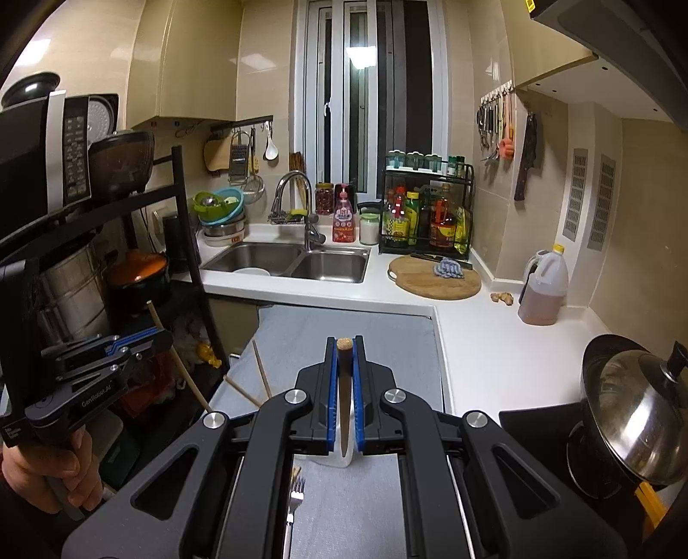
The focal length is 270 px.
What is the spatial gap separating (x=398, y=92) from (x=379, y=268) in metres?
0.88

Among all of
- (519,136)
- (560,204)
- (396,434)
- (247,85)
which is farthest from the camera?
(247,85)

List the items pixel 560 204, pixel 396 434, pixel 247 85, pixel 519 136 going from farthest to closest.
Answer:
pixel 247 85 > pixel 560 204 > pixel 519 136 > pixel 396 434

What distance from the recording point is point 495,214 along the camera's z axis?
79.5 centimetres

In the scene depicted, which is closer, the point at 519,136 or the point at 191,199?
the point at 519,136

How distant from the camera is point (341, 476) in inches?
14.28

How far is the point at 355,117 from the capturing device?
45.26 inches

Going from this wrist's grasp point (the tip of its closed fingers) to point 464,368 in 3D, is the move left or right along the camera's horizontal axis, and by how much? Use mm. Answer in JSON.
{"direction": "right", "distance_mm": 267}

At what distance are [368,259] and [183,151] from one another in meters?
1.09

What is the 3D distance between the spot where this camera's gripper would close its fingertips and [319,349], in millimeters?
555

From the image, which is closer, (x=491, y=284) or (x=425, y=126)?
(x=491, y=284)

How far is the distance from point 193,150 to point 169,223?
53.8 cm

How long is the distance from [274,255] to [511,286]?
1069mm

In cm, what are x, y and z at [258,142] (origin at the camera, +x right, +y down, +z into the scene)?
(-43.9, -71.3, 116.4)

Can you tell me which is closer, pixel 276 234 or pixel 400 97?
pixel 400 97

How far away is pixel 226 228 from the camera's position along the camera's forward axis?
47.28 inches

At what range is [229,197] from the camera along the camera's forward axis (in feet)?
3.87

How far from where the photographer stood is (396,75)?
98.5 centimetres

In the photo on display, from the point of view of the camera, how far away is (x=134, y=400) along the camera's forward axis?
58.4cm

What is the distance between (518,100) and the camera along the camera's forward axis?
51.7cm

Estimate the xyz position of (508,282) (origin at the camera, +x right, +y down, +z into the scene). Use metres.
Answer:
(0.560, 0.003, 0.774)

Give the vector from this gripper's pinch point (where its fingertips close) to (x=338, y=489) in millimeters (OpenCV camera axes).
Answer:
(-11, 310, 209)

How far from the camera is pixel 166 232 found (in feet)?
2.92

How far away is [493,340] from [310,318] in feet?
1.73

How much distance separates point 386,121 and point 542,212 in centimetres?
85.1

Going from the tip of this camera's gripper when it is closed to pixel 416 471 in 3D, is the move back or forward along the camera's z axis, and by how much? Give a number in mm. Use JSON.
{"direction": "back", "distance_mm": 80}

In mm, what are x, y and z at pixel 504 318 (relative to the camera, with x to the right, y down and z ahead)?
(481, 111, 684)
